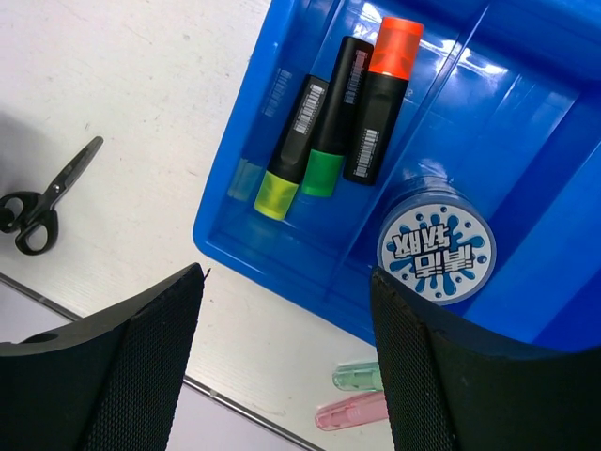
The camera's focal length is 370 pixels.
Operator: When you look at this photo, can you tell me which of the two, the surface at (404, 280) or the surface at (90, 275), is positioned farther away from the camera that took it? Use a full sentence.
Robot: Of the surface at (404, 280) and the surface at (90, 275), the more distant from the viewpoint is the surface at (90, 275).
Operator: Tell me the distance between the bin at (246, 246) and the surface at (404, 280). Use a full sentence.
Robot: The distance of the bin at (246, 246) from the surface at (404, 280) is about 0.101 m.
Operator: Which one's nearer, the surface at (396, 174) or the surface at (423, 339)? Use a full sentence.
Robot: Of the surface at (396, 174) and the surface at (423, 339), the shallower in depth is the surface at (423, 339).
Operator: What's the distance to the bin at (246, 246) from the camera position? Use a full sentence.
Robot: Relative to the camera, the bin at (246, 246) sits at a depth of 0.239 m.
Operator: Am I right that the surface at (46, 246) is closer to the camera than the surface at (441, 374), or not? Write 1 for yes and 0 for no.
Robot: 0
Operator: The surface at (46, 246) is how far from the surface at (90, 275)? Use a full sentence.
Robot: The distance from the surface at (90, 275) to the surface at (46, 246) is 0.051 m.
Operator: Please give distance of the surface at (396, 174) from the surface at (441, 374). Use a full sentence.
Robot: The real-world distance between the surface at (396, 174) and the surface at (441, 374) is approximately 0.206 m.
